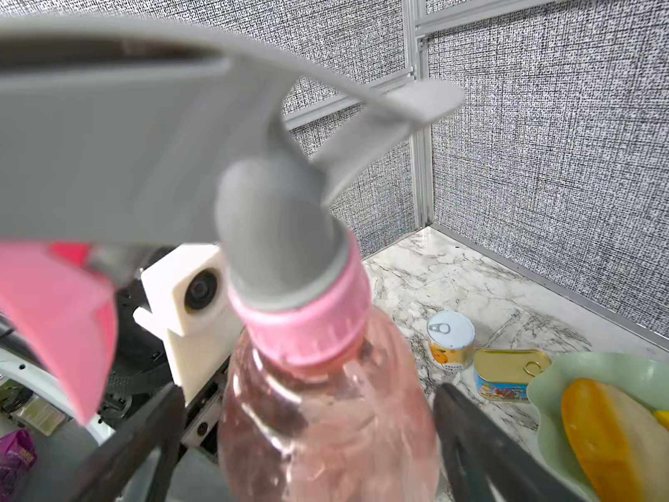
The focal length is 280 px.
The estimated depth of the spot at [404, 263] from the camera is 76cm.
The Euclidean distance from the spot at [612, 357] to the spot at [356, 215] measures 55cm.
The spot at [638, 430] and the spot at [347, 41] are 73cm apart.
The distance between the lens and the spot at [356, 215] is 80cm.
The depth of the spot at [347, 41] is 62cm.
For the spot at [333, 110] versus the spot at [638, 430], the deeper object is the spot at [333, 110].
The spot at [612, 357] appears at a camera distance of 42cm.
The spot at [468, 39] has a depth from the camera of 58cm.
